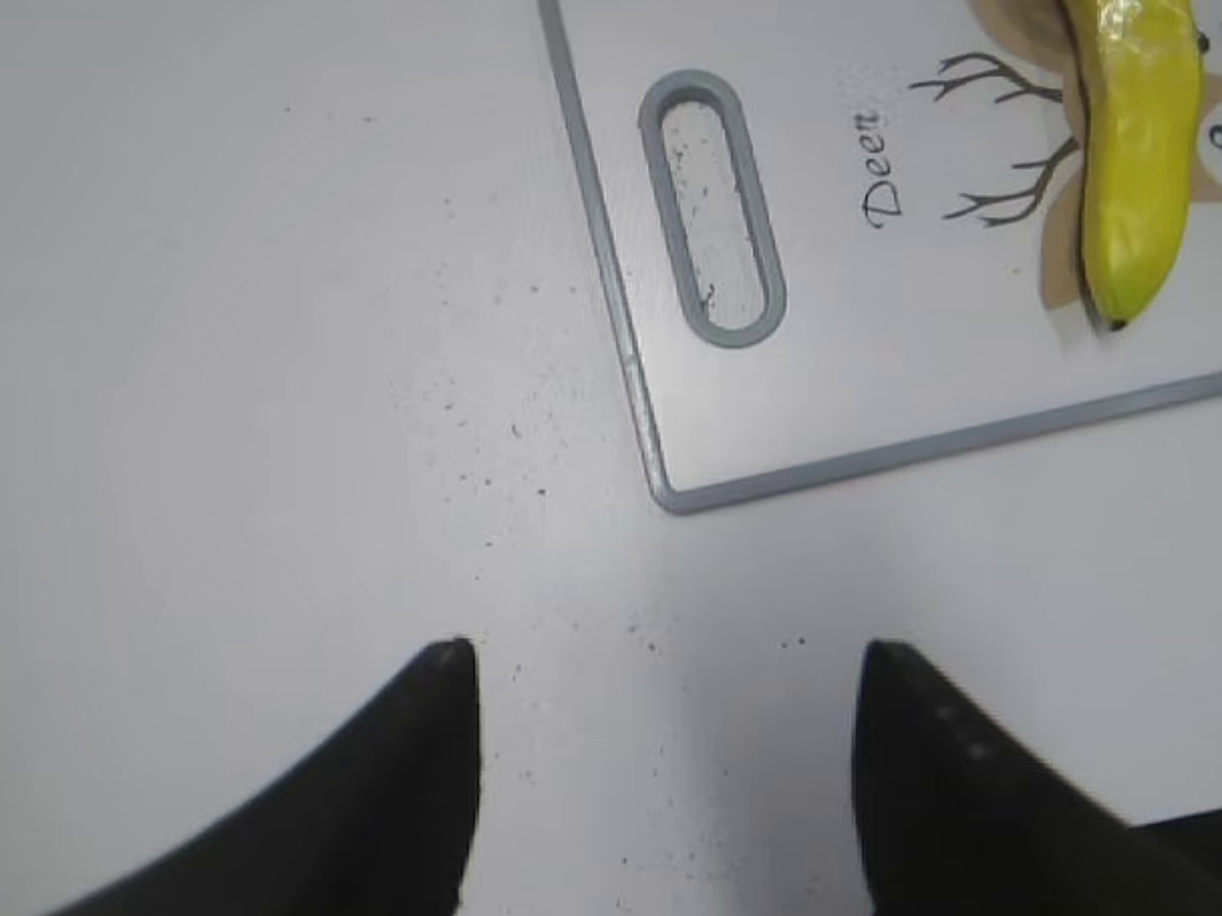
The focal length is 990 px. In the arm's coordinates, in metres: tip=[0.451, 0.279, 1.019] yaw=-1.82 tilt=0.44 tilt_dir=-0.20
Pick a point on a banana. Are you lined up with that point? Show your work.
Banana: at (1138, 45)
Going straight down, the gripper lands at: (668, 593)
Offset right in the picture ≈ 0.161 m
Offset up in the picture ≈ 0.192 m
Picture right, in the arm's axes = (cos(yaw), sin(yaw)) = (cos(-1.82), sin(-1.82)) = (-0.247, -0.969)
Picture up, in the arm's axes = (-sin(yaw), cos(yaw)) = (0.969, -0.247)
Move = offset right * picture right + offset up * picture up = 0.161 * (-0.247, -0.969) + 0.192 * (0.969, -0.247) = (0.146, -0.203) m
Target = tip + move = (0.451, 0.279) + (0.146, -0.203) = (0.597, 0.076) m
Length of the move = sqrt(0.146^2 + (-0.203)^2) = 0.250 m
Lined up (within 0.02 m)? 0.250 >= 0.02, so no
